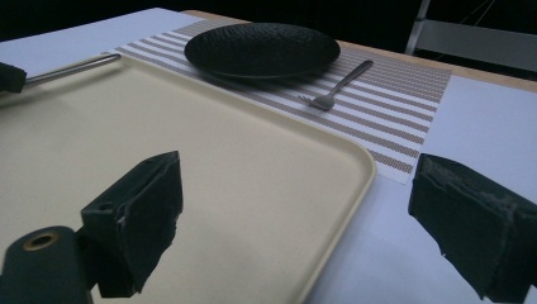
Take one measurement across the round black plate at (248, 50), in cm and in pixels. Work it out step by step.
Real span ~ 20.3 cm
Edge pixels: (185, 50), (340, 50)
Apparent span = 340 - 185 = 155 px
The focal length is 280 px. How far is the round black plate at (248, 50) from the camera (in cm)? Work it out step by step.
Distance = focal length * real span / apparent span = 280 * 20.3 / 155 = 36.7 cm
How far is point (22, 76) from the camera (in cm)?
26.9
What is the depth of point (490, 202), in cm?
6.5
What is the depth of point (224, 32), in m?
0.428
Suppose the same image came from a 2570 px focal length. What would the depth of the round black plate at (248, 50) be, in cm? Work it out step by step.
Distance = focal length * real span / apparent span = 2570 * 20.3 / 155 = 336.6 cm
